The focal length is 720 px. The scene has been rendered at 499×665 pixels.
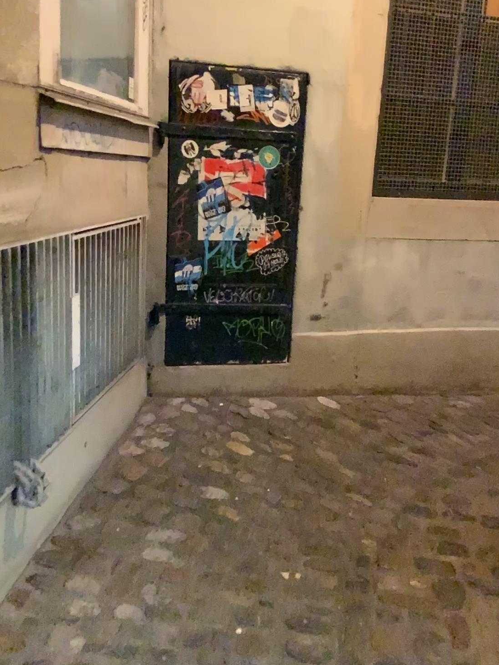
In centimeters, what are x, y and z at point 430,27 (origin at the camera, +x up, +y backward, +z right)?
(138, -322, 82)

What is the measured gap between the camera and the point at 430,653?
175cm

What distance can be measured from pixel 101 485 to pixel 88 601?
1.90ft

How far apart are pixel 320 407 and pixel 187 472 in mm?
893

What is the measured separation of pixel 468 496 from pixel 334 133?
5.27 feet

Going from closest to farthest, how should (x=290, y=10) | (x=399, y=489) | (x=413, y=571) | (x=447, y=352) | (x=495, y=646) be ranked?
(x=495, y=646) → (x=413, y=571) → (x=399, y=489) → (x=290, y=10) → (x=447, y=352)

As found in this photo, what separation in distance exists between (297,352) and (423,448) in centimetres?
73

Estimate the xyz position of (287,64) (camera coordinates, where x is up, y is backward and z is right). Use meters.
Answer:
(1.12, -3.00, 0.16)

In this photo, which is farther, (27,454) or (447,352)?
(447,352)

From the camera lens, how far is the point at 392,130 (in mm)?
3274

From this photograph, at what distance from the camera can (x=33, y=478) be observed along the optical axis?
1.98 meters

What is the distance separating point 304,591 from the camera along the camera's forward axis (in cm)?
198

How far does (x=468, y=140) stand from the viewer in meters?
3.41

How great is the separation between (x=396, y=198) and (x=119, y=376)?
5.02 feet

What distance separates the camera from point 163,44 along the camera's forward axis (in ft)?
9.36

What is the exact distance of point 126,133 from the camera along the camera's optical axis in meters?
2.59

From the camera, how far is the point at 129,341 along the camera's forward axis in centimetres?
288

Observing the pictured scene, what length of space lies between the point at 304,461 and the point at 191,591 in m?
0.88

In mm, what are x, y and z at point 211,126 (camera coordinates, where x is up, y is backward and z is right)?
(850, -2979, -156)

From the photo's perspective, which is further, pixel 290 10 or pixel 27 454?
pixel 290 10

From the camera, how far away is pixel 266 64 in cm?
298

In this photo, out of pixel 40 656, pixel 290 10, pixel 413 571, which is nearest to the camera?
pixel 40 656
